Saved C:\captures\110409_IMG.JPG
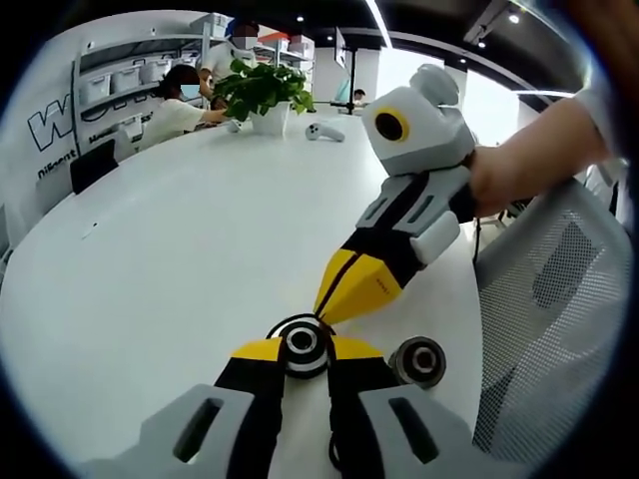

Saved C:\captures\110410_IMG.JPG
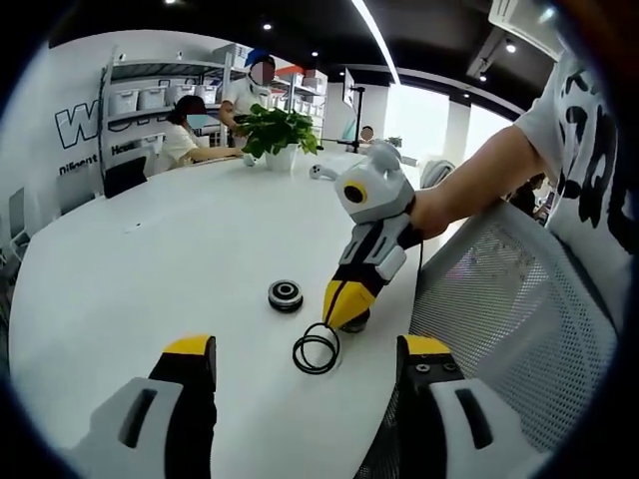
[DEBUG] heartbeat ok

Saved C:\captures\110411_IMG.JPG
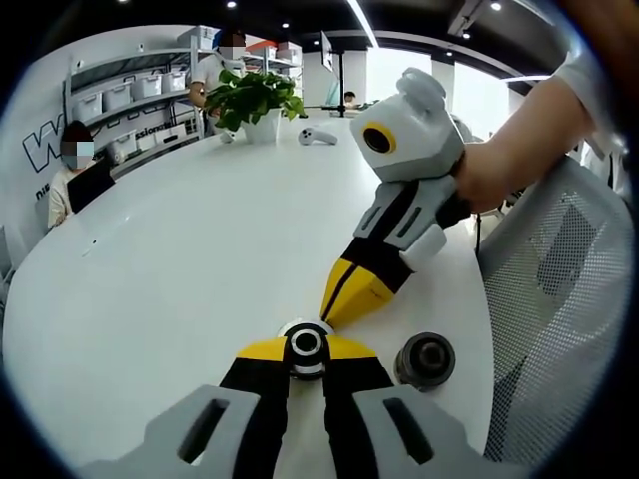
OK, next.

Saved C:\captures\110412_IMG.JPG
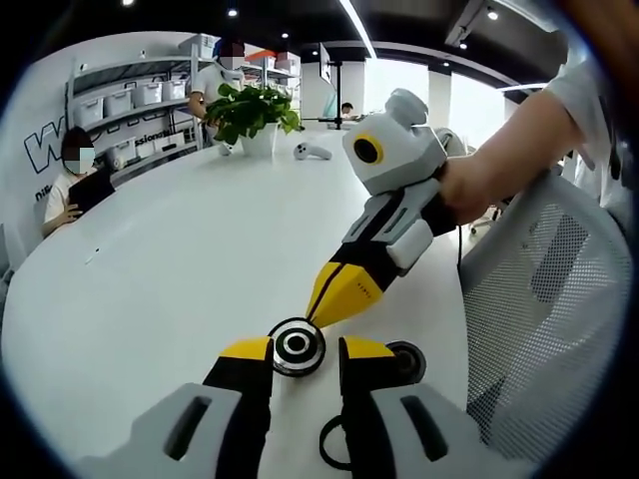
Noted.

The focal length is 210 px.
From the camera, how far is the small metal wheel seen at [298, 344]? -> 14.1 centimetres
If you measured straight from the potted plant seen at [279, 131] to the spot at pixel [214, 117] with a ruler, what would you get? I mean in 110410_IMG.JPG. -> 237.0 centimetres
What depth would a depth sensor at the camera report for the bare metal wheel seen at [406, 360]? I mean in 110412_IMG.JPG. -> 12.9 centimetres
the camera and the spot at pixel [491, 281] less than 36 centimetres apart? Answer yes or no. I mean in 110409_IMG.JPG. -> Yes
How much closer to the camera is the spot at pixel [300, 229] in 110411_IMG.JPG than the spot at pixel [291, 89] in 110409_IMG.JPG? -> 32.0 centimetres
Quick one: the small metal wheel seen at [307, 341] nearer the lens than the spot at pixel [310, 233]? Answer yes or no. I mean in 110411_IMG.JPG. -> Yes
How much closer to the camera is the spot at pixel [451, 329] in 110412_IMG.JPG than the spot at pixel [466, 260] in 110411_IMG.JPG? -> 3.8 centimetres
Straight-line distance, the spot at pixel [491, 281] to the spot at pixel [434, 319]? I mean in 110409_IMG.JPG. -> 12.3 centimetres
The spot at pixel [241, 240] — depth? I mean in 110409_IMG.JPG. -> 22.6 centimetres
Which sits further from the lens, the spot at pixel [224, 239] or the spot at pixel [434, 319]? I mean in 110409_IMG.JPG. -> The spot at pixel [224, 239]
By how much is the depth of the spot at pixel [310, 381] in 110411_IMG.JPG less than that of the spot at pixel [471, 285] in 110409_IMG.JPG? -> 7.3 centimetres
